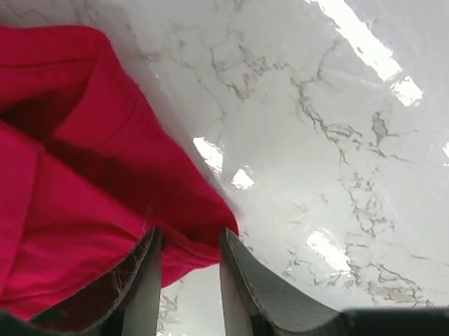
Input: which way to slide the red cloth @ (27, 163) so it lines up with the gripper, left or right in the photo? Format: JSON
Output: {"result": "right"}
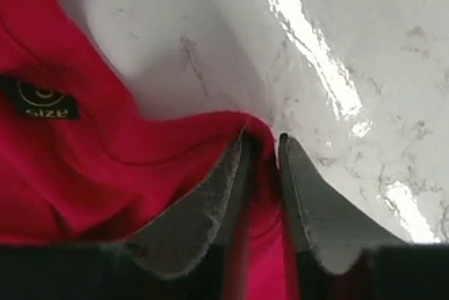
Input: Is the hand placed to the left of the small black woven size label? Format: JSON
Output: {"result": false}
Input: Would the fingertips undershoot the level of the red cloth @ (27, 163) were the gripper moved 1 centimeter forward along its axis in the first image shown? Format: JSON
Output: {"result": true}
